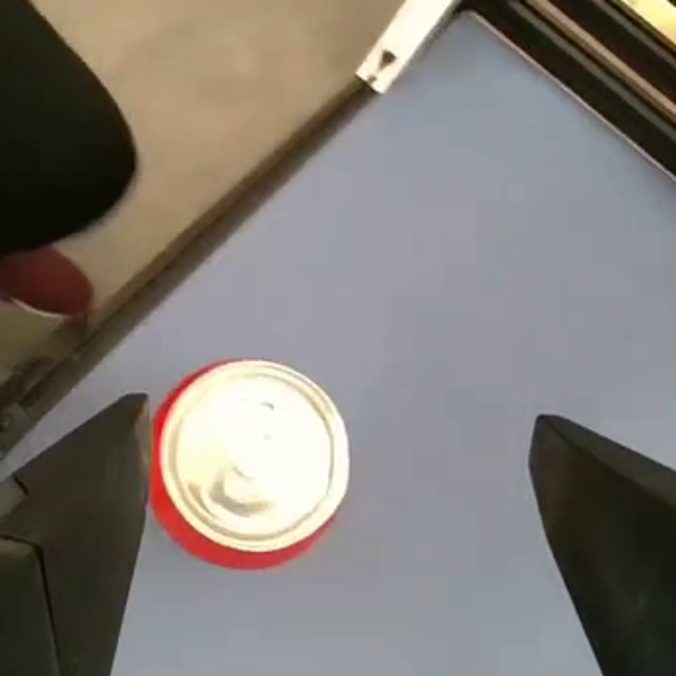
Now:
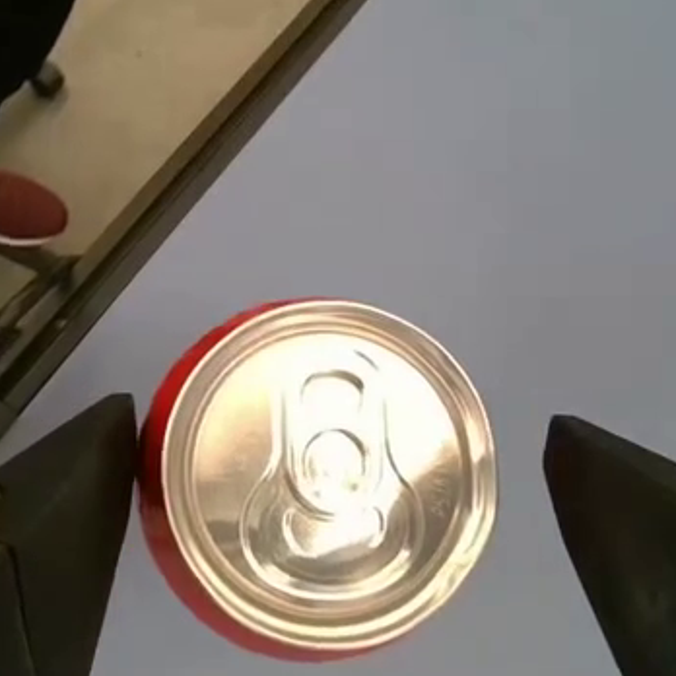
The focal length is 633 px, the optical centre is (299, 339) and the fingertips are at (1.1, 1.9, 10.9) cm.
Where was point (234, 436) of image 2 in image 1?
[199, 440]
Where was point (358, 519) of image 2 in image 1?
[270, 479]
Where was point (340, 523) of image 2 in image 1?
[259, 483]
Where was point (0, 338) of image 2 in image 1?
[32, 366]
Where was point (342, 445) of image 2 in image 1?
[261, 441]
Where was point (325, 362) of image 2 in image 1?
[261, 401]
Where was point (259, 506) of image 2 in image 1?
[212, 476]
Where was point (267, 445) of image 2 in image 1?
[218, 446]
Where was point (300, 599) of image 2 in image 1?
[234, 528]
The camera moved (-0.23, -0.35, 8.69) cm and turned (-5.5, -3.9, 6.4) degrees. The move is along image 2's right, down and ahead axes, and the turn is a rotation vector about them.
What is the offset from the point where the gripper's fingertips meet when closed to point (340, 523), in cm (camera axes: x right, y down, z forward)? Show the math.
In image 1: (259, 483)
Lens distortion: small
With the camera's turn undone = (259, 483) rotated by (5.5, 3.9, -6.4) degrees = (315, 421)
Parallax in y = 421 − 523 = -102 px
Pixels from centre = 421 − 339 = 82 px
Depth = (focal length × move down − pixels from centre × move ahead) ÷ parallax = (633 × (-0.35) − 82 × 8.69) ÷ (-102) = (-221.55 − 712.58) ÷ (-102) = -934.13 ÷ (-102) = 9.2 cm
Right of the camera = (x − centre x) × depth ÷ focal length = (340 − 299) × 9.2 ÷ 633 = 0.6 cm
Down from the camera = (y − centre y) × depth ÷ focal length = (523 − 339) × 9.2 ÷ 633 = 2.7 cm
Offset = (right, down, depth) − fingertips = (0.6, 2.7, 9.2) − (1.1, 1.9, 10.9) = (-0.5, 0.8, -1.7) cm
Would the fingertips close on that exact spot? yes
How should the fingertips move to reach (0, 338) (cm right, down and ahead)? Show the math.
In image 1: (32, 366)
Lens distortion: small
With the camera's turn undone = (32, 366) rotated by (5.5, 3.9, -6.4) degrees = (83, 332)
Parallax in x = 83 − 0 = 83 px
Pixels from centre = 83 − 299 = -216 px
Depth = (focal length × move right − pixels from centre × move ahead) ÷ parallax = (633 × (-0.23) − (-216) × 8.69) ÷ 83 = (-145.59 − (-1877.04)) ÷ 83 = 1731.45 ÷ 83 = 20.9 cm
Right of the camera = (x − centre x) × depth ÷ focal length = (0 − 299) × 20.9 ÷ 633 = -9.9 cm
Down from the camera = (y − centre y) × depth ÷ focal length = (338 − 339) × 20.9 ÷ 633 = 0.0 cm
Offset = (right, down, depth) − fingertips = (-9.9, 0.0, 20.9) − (1.1, 1.9, 10.9) = (-11.0, -1.9, 10.0) cm
Would the fingertips close on that exact spot? no
